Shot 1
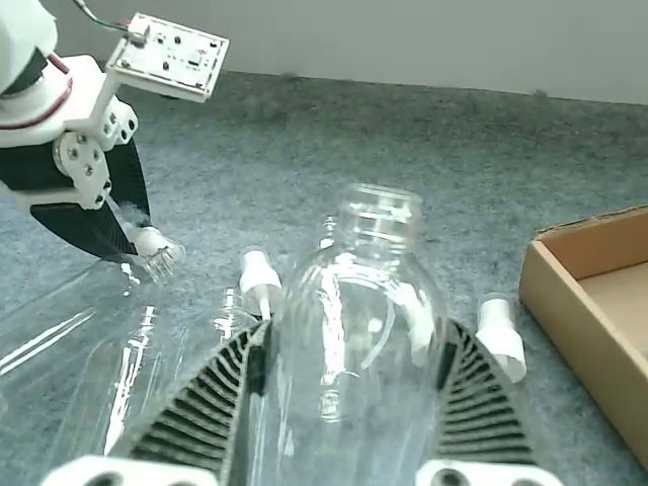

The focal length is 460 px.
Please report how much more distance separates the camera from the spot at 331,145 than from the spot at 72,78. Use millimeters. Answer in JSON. {"result_mm": 176}
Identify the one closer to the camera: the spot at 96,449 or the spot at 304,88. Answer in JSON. {"result": "spot at 96,449"}
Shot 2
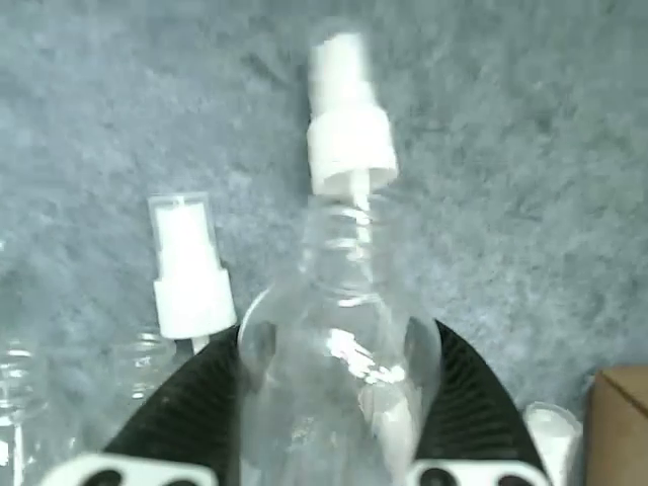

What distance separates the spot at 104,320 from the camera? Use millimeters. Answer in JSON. {"result_mm": 156}
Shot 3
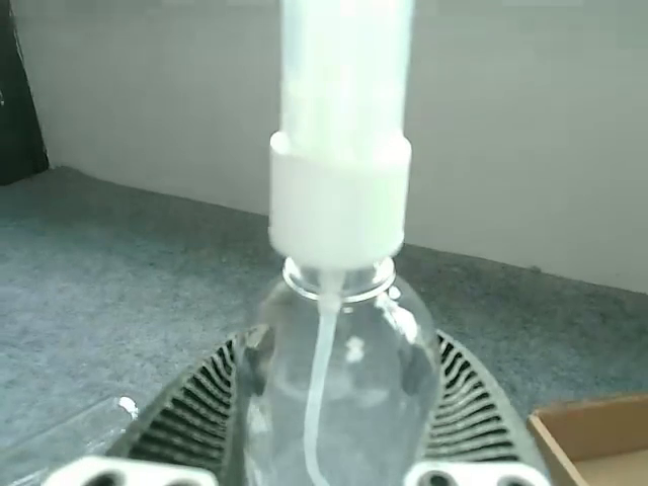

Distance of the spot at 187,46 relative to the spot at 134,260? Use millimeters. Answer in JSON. {"result_mm": 244}
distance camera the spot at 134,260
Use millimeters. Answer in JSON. {"result_mm": 453}
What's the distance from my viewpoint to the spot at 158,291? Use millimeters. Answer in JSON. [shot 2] {"result_mm": 134}
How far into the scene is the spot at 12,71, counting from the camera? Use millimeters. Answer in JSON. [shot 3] {"result_mm": 608}
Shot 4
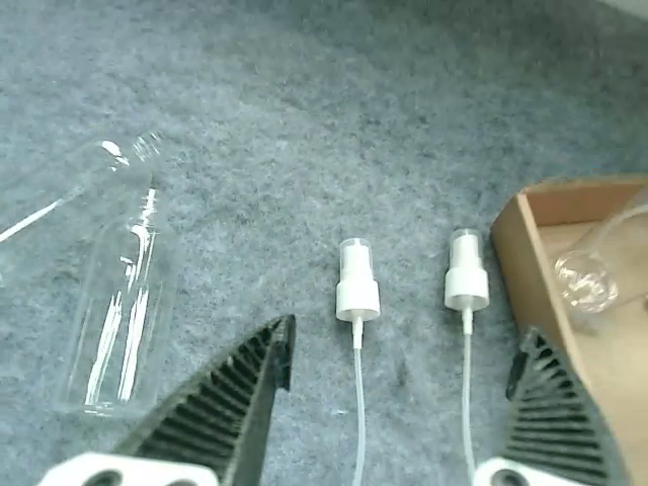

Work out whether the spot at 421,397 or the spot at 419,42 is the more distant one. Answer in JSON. {"result": "spot at 419,42"}
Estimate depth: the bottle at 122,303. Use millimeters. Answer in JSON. {"result_mm": 238}
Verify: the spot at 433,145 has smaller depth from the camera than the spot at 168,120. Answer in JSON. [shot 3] {"result": true}
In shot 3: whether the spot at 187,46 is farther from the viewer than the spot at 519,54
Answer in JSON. {"result": true}
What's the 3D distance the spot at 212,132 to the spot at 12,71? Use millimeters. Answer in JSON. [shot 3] {"result_mm": 309}
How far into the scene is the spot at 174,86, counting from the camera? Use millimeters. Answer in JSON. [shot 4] {"result_mm": 300}
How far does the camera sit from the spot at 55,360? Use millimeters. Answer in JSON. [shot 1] {"result_mm": 241}
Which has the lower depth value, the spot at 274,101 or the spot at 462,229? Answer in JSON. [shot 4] {"result": "spot at 462,229"}
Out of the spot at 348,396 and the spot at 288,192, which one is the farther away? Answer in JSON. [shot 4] {"result": "spot at 288,192"}
